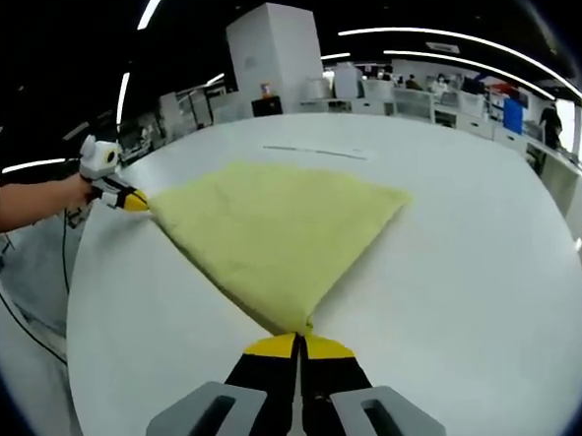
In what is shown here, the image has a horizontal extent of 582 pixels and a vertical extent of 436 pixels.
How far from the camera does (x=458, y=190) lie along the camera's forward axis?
0.222 m

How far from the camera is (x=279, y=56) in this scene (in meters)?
2.232

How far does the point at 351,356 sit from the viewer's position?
7.2 centimetres

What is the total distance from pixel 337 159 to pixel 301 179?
0.376ft

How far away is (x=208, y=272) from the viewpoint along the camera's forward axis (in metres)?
0.176

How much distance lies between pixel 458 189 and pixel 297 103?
9.548ft

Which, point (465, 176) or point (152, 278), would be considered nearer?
point (152, 278)

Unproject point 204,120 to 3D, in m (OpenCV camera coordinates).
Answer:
(-2.326, -2.691, 4.884)

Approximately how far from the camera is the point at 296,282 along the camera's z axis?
0.143 metres

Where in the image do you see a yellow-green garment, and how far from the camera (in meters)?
[277,226], 0.203 meters

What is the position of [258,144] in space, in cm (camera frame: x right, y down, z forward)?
(-9.3, -21.4, 57.2)

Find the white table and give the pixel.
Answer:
(479,271)

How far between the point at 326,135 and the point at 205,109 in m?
5.632

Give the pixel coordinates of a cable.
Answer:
[9, 309]

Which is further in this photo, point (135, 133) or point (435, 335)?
point (135, 133)

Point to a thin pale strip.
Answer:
[316,153]

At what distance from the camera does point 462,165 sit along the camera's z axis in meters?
0.285

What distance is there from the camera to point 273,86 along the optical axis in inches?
99.80

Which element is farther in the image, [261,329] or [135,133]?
[135,133]

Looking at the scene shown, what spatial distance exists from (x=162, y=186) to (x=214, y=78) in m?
5.889

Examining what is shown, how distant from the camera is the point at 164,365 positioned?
0.338 feet
